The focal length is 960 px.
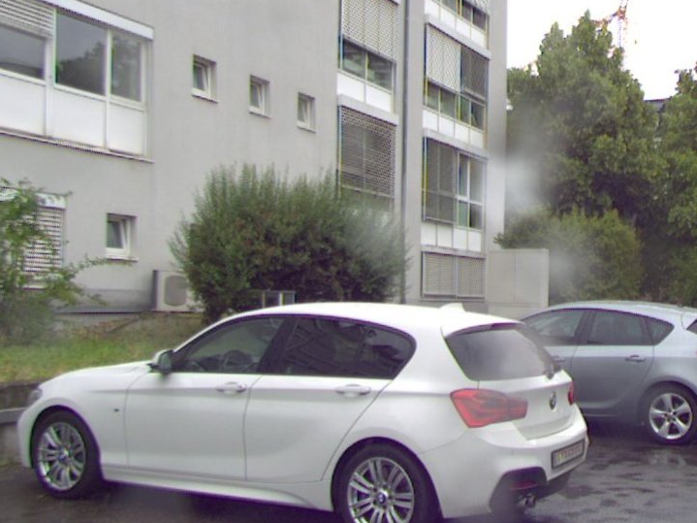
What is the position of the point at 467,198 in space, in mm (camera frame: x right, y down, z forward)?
(3694, -1867, 29543)

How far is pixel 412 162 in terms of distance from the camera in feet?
86.5

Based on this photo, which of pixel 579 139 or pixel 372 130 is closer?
pixel 372 130

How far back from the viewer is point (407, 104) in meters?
26.1

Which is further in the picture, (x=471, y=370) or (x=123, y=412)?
(x=123, y=412)

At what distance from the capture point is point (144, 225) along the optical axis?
1785cm

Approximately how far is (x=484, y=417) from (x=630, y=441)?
4943 mm

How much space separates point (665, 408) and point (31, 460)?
6.16 meters

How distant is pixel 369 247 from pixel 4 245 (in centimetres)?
482

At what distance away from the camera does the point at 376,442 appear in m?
5.83

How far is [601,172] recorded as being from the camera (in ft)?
128

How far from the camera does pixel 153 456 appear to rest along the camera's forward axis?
683 centimetres

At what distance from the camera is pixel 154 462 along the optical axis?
22.3ft

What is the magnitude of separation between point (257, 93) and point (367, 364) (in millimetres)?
15643

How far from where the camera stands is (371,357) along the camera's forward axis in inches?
230

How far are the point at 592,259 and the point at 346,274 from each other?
12.1 metres

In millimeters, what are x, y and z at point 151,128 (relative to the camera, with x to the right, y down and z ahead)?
(-3389, -2254, 18054)

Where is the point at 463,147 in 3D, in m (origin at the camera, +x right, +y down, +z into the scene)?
(3.49, -3.31, 28.83)

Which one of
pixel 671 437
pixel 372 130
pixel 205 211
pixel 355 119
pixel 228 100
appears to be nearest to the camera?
pixel 671 437

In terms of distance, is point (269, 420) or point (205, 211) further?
point (205, 211)

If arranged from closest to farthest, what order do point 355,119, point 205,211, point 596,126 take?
1. point 205,211
2. point 355,119
3. point 596,126

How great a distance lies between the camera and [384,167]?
25138 mm

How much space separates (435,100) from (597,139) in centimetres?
1179
